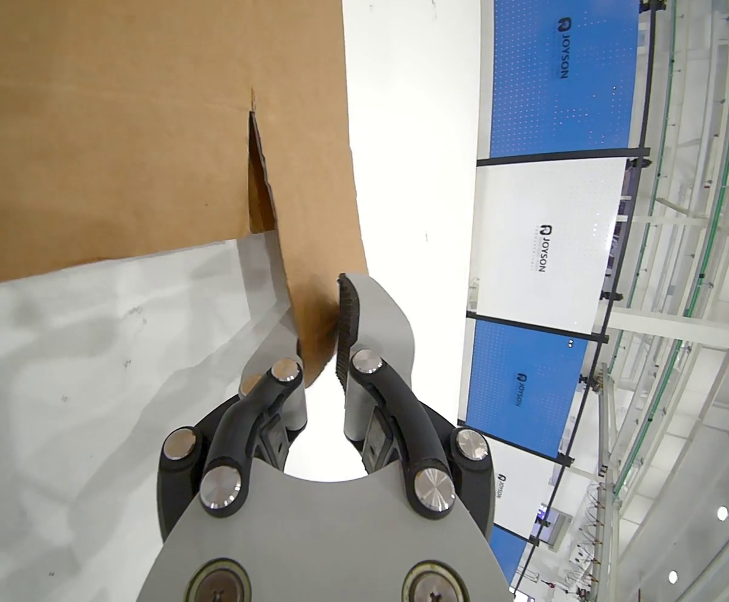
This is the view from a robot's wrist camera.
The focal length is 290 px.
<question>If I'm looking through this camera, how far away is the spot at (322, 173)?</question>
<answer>The depth is 0.132 metres.</answer>
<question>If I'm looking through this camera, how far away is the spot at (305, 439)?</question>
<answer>The depth is 0.161 metres.</answer>
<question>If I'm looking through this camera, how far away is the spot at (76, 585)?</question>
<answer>The depth is 0.077 metres.</answer>
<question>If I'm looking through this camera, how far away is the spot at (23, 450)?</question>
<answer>The depth is 0.065 metres.</answer>
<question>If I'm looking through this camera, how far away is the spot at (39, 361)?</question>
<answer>The depth is 0.066 metres.</answer>
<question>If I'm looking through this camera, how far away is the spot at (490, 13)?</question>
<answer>The depth is 2.038 metres.</answer>
